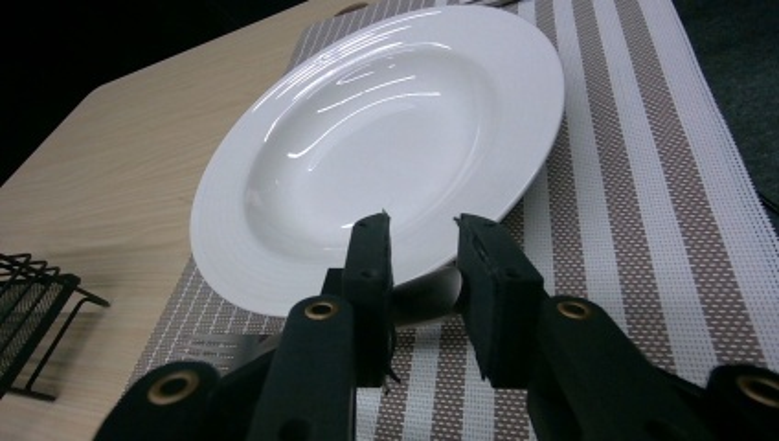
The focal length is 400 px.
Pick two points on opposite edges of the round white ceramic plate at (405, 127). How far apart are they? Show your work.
True size ~ 20.0 cm
Opposite edges: (194, 251), (559, 68)
Size in the image = sqrt((559 - 194)**2 + (251 - 68)**2) = 408 px
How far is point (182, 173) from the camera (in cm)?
35.1
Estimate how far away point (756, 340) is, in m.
0.124
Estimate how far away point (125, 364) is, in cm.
23.7
